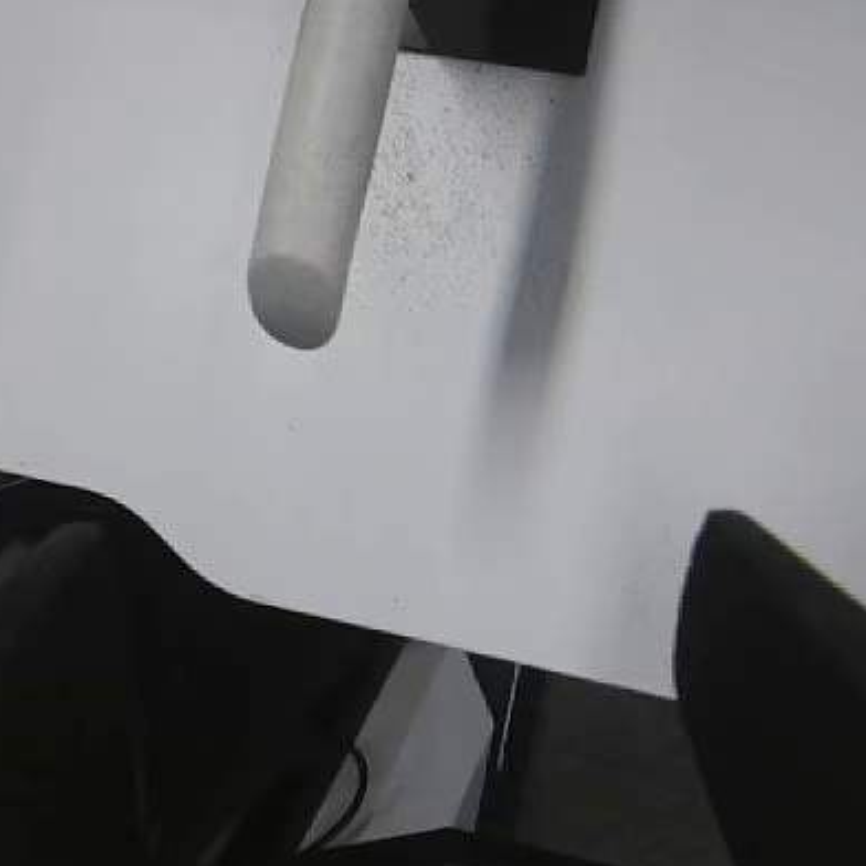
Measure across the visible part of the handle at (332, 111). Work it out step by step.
Actual size ~ 1.8 cm
Edge pixels: (286, 101), (381, 122)
Size in pixels = sqrt((381 - 286)**2 + (122 - 101)**2) = 97 px
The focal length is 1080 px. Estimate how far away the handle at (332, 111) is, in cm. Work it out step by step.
Depth = focal length * actual size / size in pixels = 1080 * 1.8 / 97 = 20.0 cm
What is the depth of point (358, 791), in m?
0.690
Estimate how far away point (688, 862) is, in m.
1.099
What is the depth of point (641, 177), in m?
0.335
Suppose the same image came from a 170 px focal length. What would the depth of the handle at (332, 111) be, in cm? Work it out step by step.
Depth = focal length * actual size / size in pixels = 170 * 1.8 / 97 = 3.2 cm
